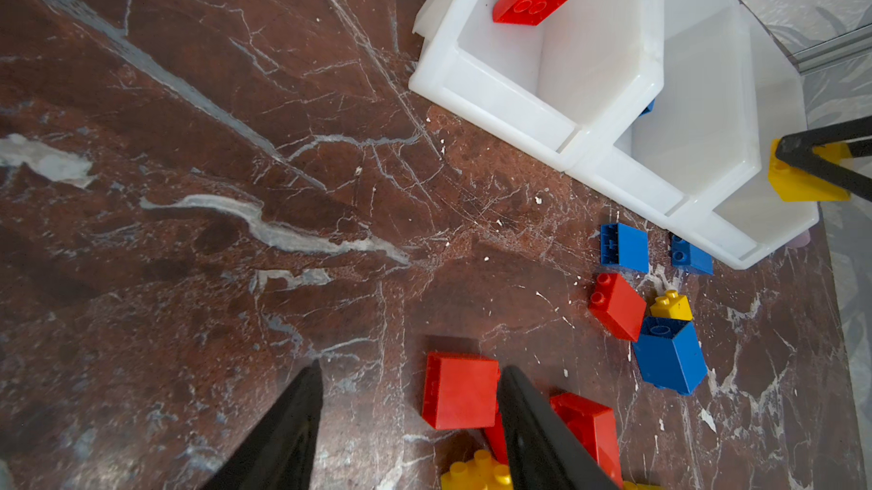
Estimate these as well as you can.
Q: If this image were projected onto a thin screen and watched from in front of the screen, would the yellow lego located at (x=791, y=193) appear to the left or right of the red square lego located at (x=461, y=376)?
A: right
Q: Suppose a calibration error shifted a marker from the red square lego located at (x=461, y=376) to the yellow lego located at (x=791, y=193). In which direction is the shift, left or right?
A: right
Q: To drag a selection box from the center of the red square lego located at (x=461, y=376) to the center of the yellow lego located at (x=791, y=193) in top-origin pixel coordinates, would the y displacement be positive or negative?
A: negative
